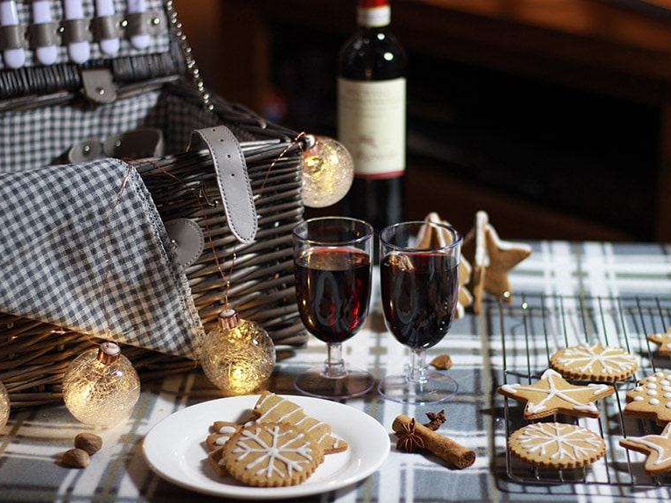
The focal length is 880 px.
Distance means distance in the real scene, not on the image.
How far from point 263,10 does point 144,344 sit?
2.11 metres

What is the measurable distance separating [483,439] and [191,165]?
0.43 m

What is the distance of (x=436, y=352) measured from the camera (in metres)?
1.10

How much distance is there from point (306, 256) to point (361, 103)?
353 millimetres

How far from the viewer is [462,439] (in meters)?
0.90

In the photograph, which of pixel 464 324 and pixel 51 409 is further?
pixel 464 324

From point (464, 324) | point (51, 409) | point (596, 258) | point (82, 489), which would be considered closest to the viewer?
point (82, 489)

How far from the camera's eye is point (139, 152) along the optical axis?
53.4 inches

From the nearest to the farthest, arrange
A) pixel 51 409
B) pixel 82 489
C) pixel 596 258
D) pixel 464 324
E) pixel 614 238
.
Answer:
pixel 82 489 < pixel 51 409 < pixel 464 324 < pixel 596 258 < pixel 614 238

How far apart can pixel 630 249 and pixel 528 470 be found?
67 cm

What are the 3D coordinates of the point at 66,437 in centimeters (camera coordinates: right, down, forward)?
(-28, 19, 92)

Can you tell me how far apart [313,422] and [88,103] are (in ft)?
2.39

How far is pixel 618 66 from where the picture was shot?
203 cm

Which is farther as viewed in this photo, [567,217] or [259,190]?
[567,217]

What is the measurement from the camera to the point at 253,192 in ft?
3.42

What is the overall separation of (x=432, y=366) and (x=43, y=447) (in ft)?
1.48

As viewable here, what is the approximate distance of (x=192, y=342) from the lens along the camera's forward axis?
1026 mm

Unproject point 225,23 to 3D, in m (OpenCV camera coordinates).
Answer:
(-0.37, -0.78, 3.00)

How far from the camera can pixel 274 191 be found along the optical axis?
1.07 metres

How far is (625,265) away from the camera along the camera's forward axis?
4.44 feet

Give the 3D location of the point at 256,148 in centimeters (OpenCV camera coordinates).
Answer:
(-9, -12, 102)

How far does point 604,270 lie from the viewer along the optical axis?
1333 millimetres

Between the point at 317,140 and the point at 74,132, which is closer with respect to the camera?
the point at 317,140
